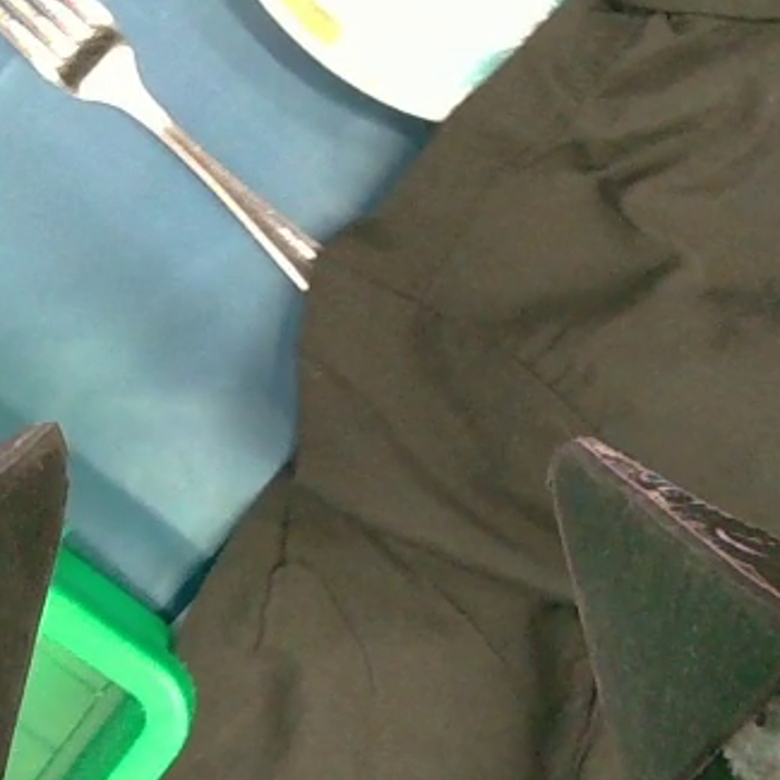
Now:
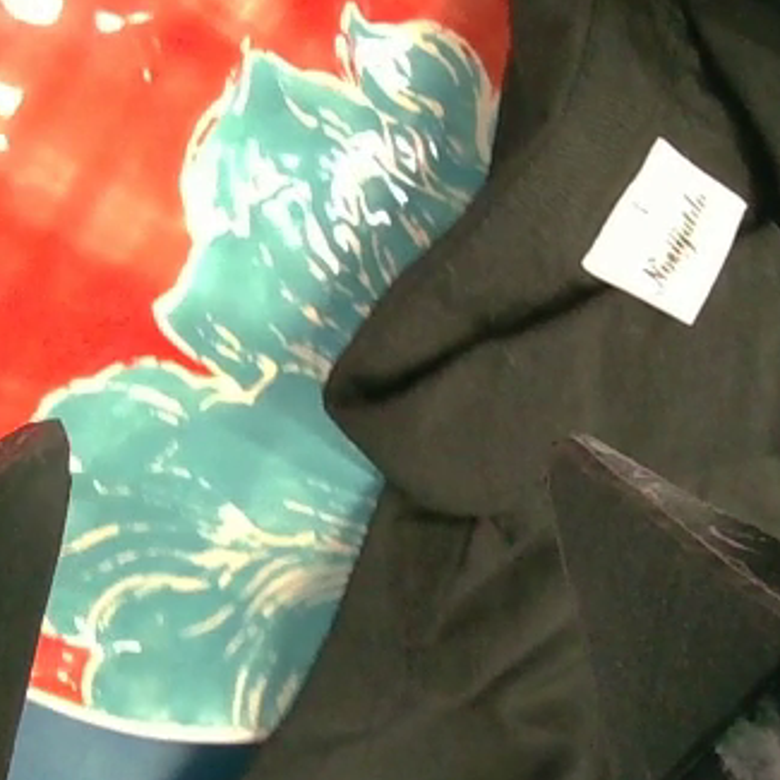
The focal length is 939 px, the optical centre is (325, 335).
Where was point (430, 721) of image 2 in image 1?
[575, 160]
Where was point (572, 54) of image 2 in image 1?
out of view
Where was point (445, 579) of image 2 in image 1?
[617, 49]
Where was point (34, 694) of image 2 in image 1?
[294, 30]
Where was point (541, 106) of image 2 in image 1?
out of view
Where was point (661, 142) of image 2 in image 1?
out of view
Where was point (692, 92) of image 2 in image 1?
out of view
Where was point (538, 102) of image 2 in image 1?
out of view
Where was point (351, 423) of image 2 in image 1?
out of view
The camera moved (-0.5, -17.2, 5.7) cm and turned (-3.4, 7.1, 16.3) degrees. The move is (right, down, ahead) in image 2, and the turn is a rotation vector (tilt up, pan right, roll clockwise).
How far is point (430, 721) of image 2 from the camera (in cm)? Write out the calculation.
In image 1: (575, 160)
Lens distortion: small
Corrected for the turn = (575, 160) rotated by (3.4, -7.1, -16.3) degrees = (392, 60)
Shift in y = 60 - 721 = -661 px
Pixels from centre = 60 - 335 = -275 px
Depth = (focal length * move down - pixels from centre * move ahead) / shift = (939 * (-17.2) - (-275) * 5.7) / (-661) = (-16150.8 - (-1567.5)) / (-661) = -14583.3 / (-661) = 22.1 cm
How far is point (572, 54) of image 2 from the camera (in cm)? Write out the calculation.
In image 1: out of view, so can't triangulate
Depth by eye ~ 18.2 cm
